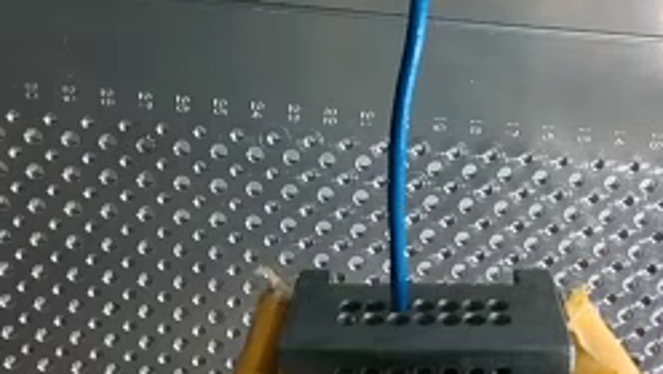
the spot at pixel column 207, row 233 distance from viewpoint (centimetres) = 46.7
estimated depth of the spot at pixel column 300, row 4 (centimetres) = 42.6
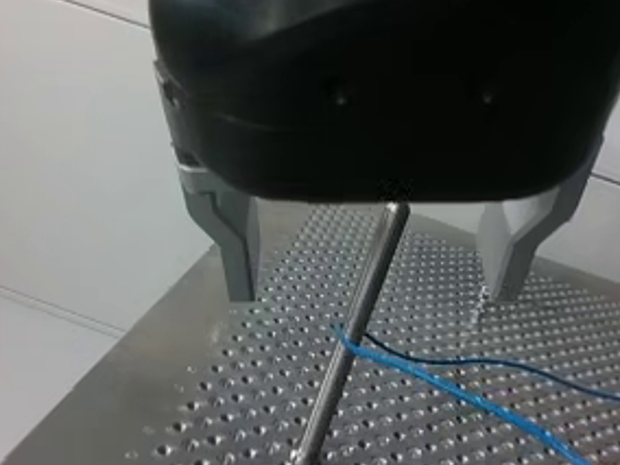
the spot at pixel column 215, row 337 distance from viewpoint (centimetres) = 44.3
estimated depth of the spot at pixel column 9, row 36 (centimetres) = 129.9
